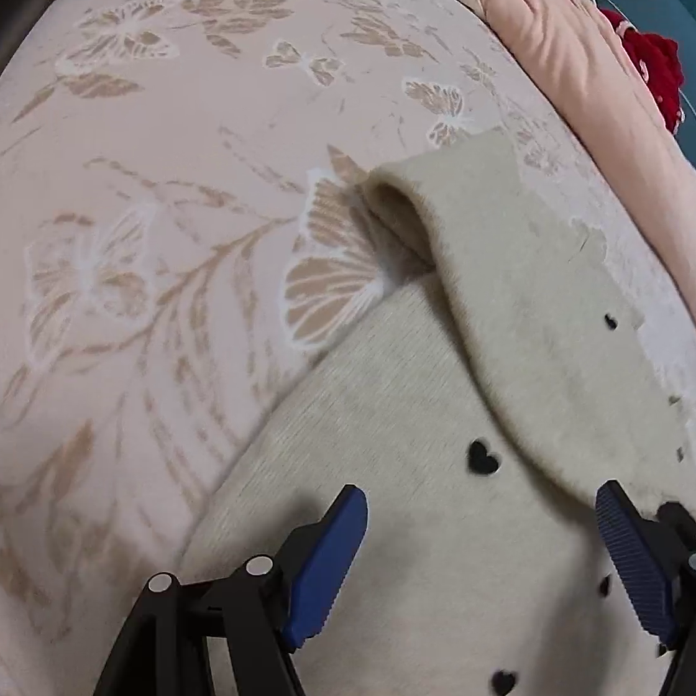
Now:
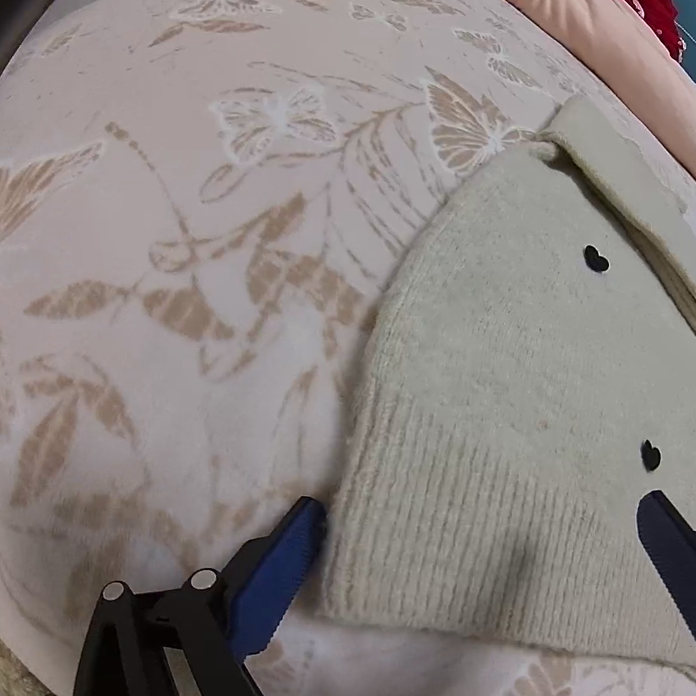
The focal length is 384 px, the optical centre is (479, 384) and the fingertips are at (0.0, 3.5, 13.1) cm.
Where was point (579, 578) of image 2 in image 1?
out of view
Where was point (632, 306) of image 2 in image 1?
[523, 512]
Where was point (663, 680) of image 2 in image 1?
out of view
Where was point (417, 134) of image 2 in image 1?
[263, 283]
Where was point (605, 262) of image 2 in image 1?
[494, 462]
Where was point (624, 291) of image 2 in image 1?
[516, 493]
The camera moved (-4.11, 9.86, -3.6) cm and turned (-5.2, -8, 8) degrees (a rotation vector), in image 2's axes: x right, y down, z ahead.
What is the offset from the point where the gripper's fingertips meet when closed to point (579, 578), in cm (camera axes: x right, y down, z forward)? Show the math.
Match in image 1: out of view, so can't triangulate
Estimated depth ≈ 14.2 cm
Right of the camera ≈ 4.2 cm
Down from the camera ≈ 8.1 cm
From the fingertips = (right, down, depth) − fingertips = (4.2, 8.1, 14.2) − (0.0, 3.5, 13.1) = (4.2, 4.6, 1.1) cm
Would the fingertips close on that exact spot? no
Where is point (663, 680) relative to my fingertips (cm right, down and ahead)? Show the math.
Match in image 1: out of view, so can't triangulate
Estimated depth ≈ 17.0 cm
Right of the camera ≈ 11.9 cm
Down from the camera ≈ 19.1 cm
From the fingertips = (right, down, depth) − fingertips = (11.9, 19.1, 17.0) − (0.0, 3.5, 13.1) = (11.9, 15.6, 3.9) cm
Would the fingertips close on that exact spot? no
